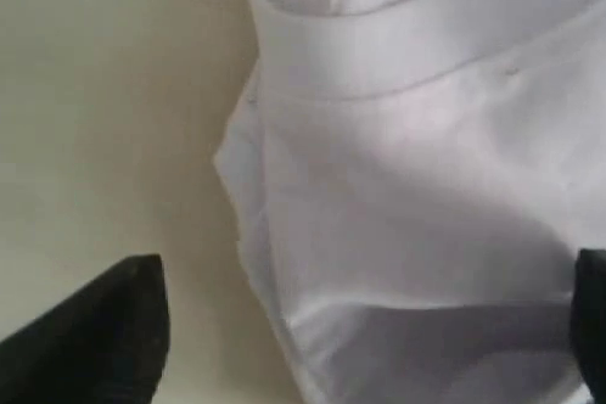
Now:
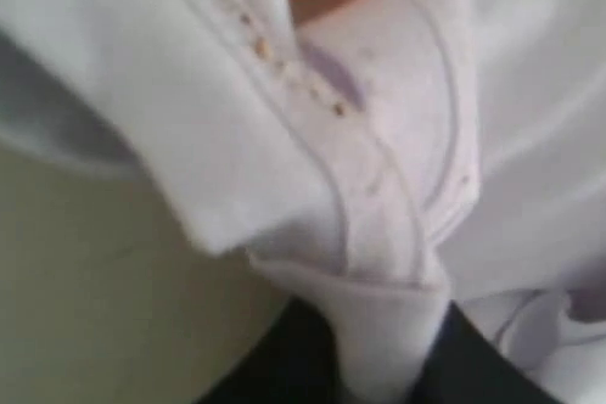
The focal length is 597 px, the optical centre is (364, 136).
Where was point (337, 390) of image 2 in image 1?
on the gripper
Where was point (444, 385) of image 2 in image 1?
on the gripper
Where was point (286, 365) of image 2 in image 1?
on the gripper
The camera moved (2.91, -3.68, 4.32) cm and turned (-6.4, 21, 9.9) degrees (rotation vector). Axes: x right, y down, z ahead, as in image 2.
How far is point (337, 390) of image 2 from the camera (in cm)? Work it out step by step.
In image 1: it moves with the camera, so can't triangulate
Depth by eye ≈ 7.2 cm
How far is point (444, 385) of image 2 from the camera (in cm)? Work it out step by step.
In image 1: it moves with the camera, so can't triangulate
Depth by eye ≈ 7.1 cm
